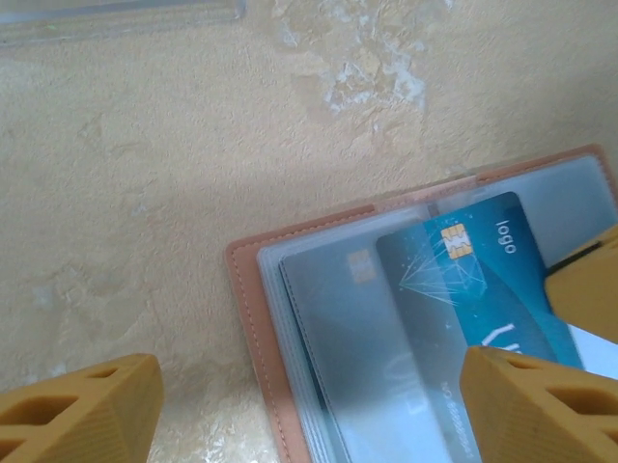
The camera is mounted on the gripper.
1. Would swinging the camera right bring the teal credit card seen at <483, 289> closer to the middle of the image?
yes
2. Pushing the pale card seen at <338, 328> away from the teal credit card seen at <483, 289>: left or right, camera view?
left
